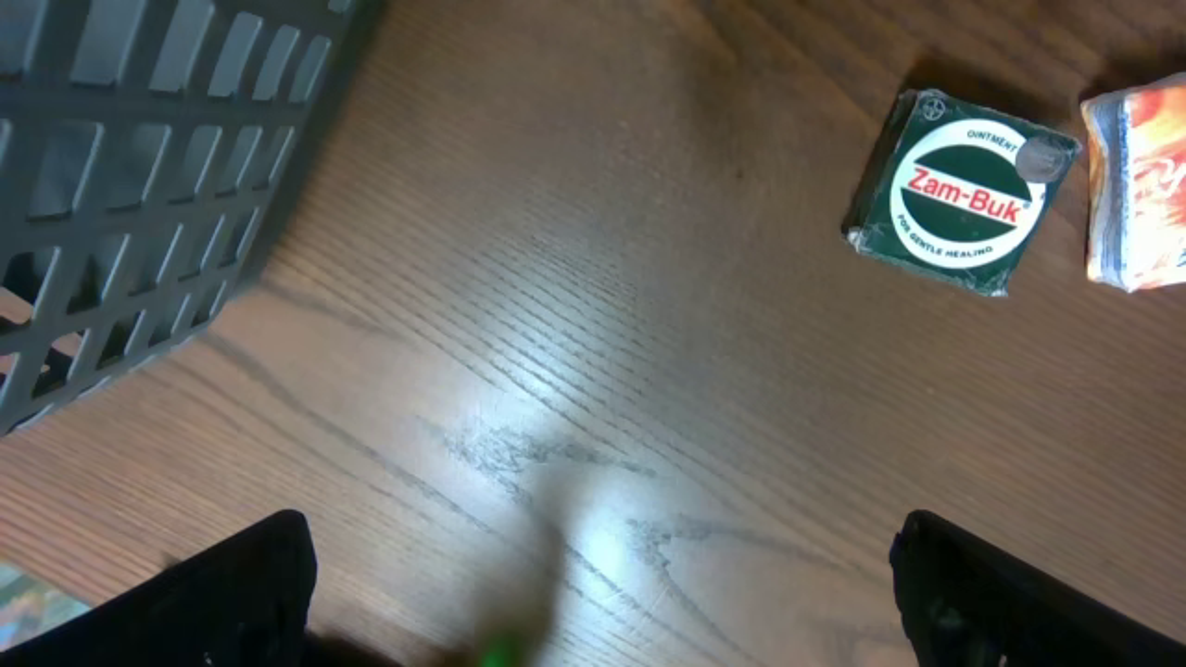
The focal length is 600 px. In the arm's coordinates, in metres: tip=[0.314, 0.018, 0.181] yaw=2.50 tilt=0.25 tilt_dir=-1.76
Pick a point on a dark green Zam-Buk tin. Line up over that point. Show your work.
Dark green Zam-Buk tin: pixel (970, 165)
Where the gripper would land: (640, 311)
Error right in the image ≈ 0.124 m
Error up in the image ≈ 0.066 m
Image right, in the arm's axes = (cos(yaw), sin(yaw)) = (cos(2.50), sin(2.50)) = (-0.801, 0.598)
Image up, in the arm's axes = (-sin(yaw), cos(yaw)) = (-0.598, -0.801)
Move = error right * image right + error up * image up = 0.124 * (-0.801, 0.598) + 0.066 * (-0.598, -0.801) = (-0.139, 0.021) m
Goal = tip + move = (0.314, 0.018) + (-0.139, 0.021) = (0.175, 0.039) m
Length of the move = sqrt((-0.139)^2 + 0.021^2) = 0.141 m
Lined up before moving (within 0.02 m)? 0.141 >= 0.02, so no
